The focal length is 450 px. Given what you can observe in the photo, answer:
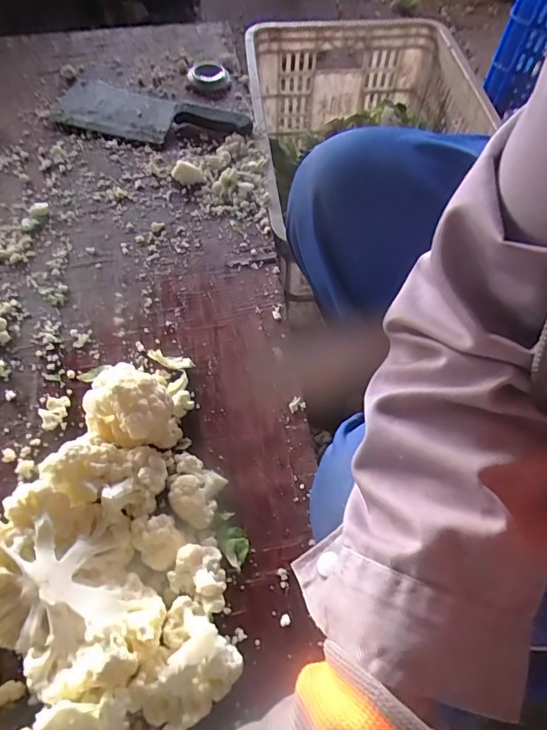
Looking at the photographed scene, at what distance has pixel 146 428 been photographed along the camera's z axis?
0.368m

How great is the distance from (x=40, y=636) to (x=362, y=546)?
23.7 cm

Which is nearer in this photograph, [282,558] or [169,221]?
[282,558]

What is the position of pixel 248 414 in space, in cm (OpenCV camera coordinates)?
(-2.4, 4.7, 43.4)

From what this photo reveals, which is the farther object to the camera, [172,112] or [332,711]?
[172,112]

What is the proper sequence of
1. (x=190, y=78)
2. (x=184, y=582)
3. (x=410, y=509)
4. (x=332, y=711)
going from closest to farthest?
(x=332, y=711)
(x=410, y=509)
(x=184, y=582)
(x=190, y=78)

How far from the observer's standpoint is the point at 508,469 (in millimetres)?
238

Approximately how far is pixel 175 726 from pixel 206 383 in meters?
0.266

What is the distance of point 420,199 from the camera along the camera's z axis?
0.407 metres

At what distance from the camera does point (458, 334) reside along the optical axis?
0.817ft

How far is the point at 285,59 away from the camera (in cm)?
83.6

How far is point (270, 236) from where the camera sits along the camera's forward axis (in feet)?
1.784

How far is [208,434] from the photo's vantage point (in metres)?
0.423

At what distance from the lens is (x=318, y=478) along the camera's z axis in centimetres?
34.9

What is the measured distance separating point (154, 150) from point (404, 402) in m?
0.535

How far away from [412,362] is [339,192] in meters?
0.180

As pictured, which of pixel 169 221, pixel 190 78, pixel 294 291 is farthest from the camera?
pixel 190 78

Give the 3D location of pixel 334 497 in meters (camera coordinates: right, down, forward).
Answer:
(0.043, 0.093, 0.317)

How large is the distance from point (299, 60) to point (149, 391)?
2.500 ft

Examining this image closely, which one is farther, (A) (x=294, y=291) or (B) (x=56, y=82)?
(B) (x=56, y=82)

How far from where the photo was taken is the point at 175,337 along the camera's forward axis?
47.2 cm

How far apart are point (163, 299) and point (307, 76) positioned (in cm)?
63.3

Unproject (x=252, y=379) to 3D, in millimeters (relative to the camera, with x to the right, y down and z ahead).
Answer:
(-21, 15, 451)
